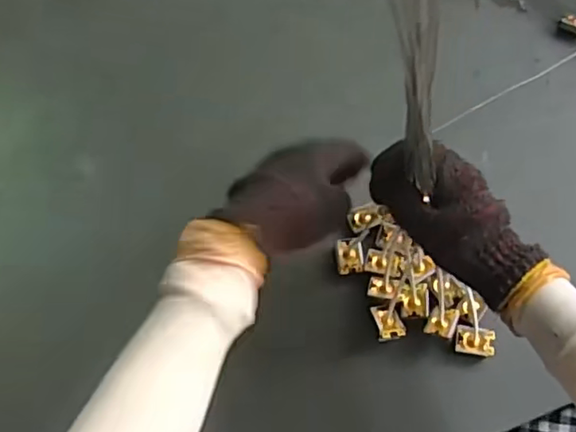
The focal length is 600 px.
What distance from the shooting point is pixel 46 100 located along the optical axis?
778mm

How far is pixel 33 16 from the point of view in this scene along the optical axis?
83.0cm

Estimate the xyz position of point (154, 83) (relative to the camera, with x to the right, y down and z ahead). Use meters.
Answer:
(-0.151, -0.163, 0.785)

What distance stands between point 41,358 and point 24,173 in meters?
0.20

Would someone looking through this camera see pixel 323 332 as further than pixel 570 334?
Yes

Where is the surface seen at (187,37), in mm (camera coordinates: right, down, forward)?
(-117, -227, 804)

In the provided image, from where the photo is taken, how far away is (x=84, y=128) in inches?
30.11

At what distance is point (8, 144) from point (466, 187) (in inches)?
21.23

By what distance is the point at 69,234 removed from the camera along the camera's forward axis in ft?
2.35

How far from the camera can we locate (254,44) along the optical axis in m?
0.78

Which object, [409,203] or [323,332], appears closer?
[409,203]

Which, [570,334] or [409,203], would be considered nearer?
[570,334]

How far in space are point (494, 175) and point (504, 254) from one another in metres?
0.26

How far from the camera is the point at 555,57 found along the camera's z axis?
2.187 ft

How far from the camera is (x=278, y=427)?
57.5cm

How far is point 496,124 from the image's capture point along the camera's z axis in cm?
65.4

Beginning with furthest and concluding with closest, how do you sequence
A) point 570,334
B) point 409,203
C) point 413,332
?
point 413,332
point 409,203
point 570,334

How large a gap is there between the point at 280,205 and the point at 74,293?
31.1 cm

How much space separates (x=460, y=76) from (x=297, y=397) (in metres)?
0.40

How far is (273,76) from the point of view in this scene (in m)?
0.76

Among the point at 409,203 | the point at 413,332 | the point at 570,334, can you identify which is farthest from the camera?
the point at 413,332

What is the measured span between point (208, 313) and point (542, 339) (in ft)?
0.75

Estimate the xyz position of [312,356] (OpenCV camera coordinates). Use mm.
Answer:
(29, 130, 579)
